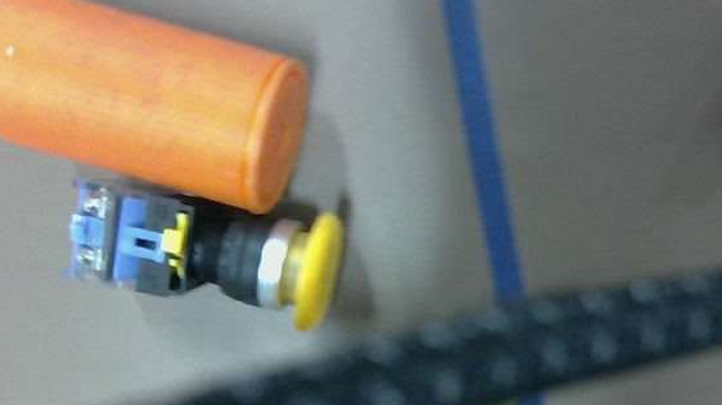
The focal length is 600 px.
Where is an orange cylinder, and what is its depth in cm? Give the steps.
Pixel: (177, 107)
Edge pixels: (117, 171), (158, 23)
Size in the image = sqrt((158 - 117)^2 + (171 - 23)^2) = 154 px
Real size ≈ 4.3 cm
Depth = focal length * real size / size in the image = 600 * 4.3 / 154 = 16.8 cm
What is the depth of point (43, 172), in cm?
21.1
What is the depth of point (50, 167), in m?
0.210
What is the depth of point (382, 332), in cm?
21.5
